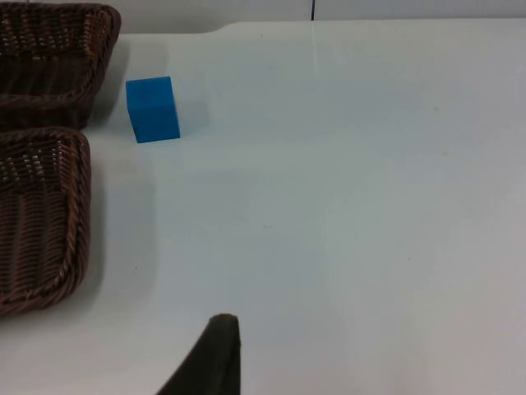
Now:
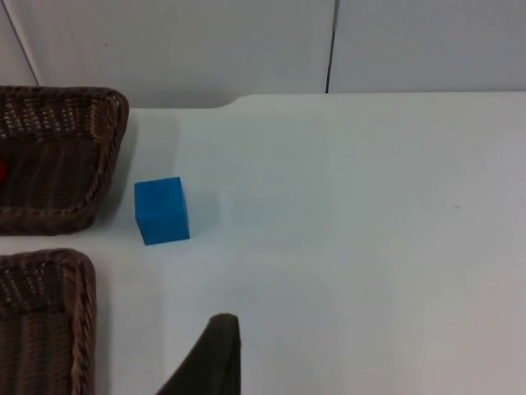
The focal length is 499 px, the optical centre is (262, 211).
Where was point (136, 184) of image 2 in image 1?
[127, 82]
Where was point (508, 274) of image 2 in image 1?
[482, 161]
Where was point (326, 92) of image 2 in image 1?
[312, 19]
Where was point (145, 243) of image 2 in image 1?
[138, 141]
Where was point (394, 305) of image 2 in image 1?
[375, 187]
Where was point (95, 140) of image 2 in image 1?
[89, 56]
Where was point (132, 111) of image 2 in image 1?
[123, 35]
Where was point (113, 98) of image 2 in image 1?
[106, 11]
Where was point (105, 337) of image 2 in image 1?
[99, 215]
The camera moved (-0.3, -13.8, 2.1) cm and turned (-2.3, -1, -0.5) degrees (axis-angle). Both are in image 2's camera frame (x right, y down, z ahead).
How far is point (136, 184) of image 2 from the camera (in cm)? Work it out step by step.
Match in image 1: (127, 82)
Lens distortion: small
With the camera's turn undone = (127, 82) rotated by (2.3, 1, 0.5) degrees = (136, 60)
Parallax in y = 60 - 184 = -124 px
Pixels from centre = 60 - 211 = -151 px
Depth = (focal length * move down - pixels from centre * move ahead) / parallax = (499 * (-13.8) - (-151) * 2.1) / (-124) = (-6886.2 - (-317.1)) / (-124) = -6569.1 / (-124) = 53.0 cm
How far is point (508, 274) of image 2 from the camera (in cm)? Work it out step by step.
Match in image 1: (482, 161)
Lens distortion: small
With the camera's turn undone = (482, 161) rotated by (2.3, 1, 0.5) degrees = (494, 142)
Parallax in y = 142 - 274 = -132 px
Pixels from centre = 142 - 211 = -69 px
Depth = (focal length * move down - pixels from centre * move ahead) / parallax = (499 * (-13.8) - (-69) * 2.1) / (-132) = (-6886.2 - (-144.9)) / (-132) = -6741.3 / (-132) = 51.1 cm
